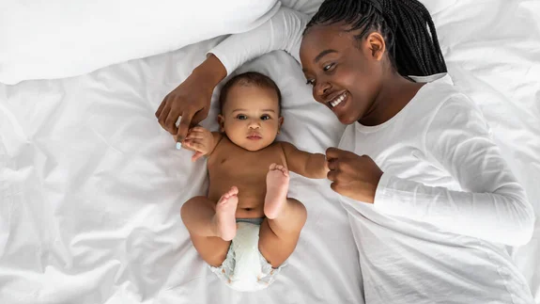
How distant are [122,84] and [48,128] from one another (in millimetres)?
226

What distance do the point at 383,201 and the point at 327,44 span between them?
0.44 metres

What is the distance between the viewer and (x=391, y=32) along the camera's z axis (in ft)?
4.14

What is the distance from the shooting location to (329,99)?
120 cm

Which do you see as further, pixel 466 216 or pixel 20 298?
pixel 20 298

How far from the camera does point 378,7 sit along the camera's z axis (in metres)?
1.24

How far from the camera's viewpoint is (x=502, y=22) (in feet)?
4.69

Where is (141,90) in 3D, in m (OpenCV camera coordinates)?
(-0.36, -0.17, 1.33)

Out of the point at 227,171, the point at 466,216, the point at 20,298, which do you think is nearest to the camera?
the point at 466,216

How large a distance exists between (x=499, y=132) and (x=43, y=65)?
4.07 feet

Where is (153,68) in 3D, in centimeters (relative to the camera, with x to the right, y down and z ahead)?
(-33, -24, 136)

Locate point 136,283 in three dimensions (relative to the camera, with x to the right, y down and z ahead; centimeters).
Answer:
(-32, 32, 115)

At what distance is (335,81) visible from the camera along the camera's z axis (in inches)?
45.9

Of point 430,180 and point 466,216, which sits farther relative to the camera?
point 430,180

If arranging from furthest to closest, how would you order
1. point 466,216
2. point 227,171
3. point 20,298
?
point 227,171
point 20,298
point 466,216

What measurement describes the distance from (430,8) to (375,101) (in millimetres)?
365

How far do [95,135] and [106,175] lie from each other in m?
0.12

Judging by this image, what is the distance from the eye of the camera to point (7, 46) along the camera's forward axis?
1150 millimetres

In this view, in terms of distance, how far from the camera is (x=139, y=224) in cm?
121

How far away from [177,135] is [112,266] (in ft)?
1.17

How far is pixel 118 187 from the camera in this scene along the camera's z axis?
1226 mm

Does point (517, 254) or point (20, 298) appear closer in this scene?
point (20, 298)

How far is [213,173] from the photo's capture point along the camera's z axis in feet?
4.26
